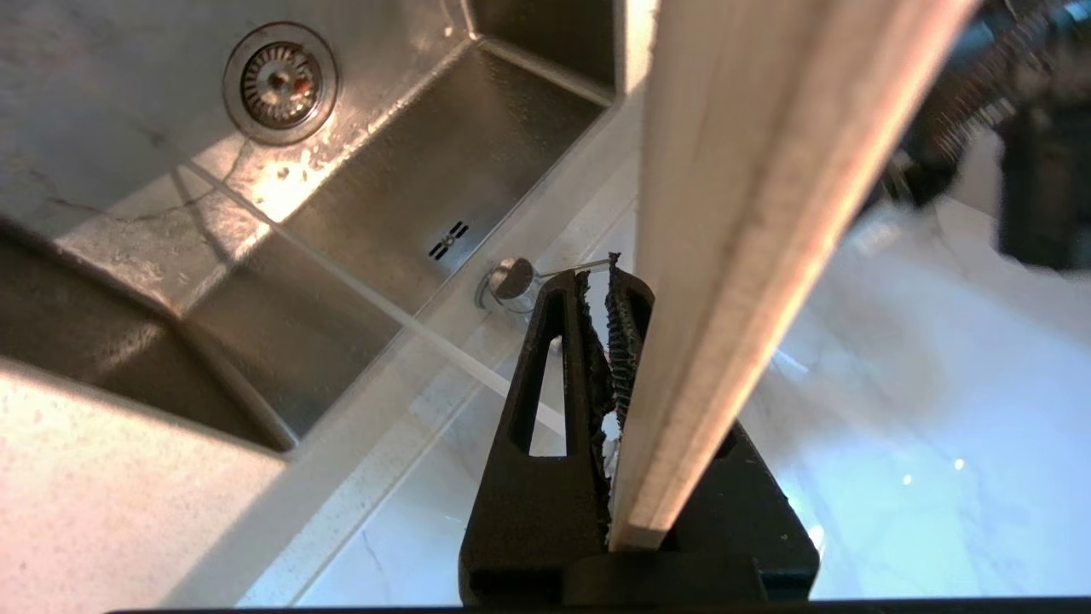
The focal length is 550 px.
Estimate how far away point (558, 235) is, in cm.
66.1
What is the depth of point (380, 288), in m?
0.555
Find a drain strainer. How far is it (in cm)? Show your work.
Pixel: (282, 71)
Opposite edges: (223, 83), (337, 83)
Apparent size = 337 − 223 = 114 px
Real size ≈ 11.1 cm
Depth = focal length × real size / apparent size = 550 × 11.1 / 114 = 53.6 cm
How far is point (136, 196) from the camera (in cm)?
46.4
